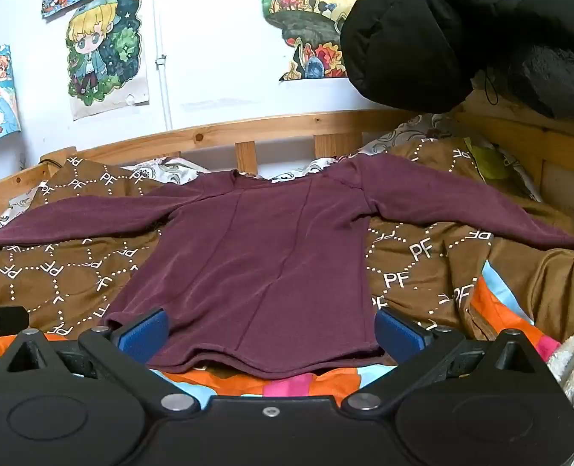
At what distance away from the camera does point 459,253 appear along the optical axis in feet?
1.11

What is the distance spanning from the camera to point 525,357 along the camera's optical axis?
64 millimetres

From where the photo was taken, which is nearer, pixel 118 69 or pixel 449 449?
pixel 449 449

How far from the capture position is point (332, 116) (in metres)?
0.72

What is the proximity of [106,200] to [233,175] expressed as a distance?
0.926 ft

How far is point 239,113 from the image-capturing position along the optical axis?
0.77 metres

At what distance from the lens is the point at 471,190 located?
0.42 metres

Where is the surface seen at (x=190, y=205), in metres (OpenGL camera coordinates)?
(-0.186, 0.053, -0.594)

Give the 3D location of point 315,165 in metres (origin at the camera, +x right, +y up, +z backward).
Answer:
(0.067, 0.155, -0.720)

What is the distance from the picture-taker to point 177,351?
12.36 inches

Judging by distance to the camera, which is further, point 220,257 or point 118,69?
point 118,69

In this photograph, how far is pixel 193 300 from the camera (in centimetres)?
38.4

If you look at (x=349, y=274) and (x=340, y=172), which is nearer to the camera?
(x=349, y=274)

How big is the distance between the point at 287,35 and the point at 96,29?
0.54 m

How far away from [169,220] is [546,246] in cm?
61.1

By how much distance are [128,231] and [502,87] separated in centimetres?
72.9

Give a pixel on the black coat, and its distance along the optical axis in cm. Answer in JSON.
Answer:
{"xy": [481, 24], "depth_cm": 33.7}

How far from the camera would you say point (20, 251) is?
15.37 inches
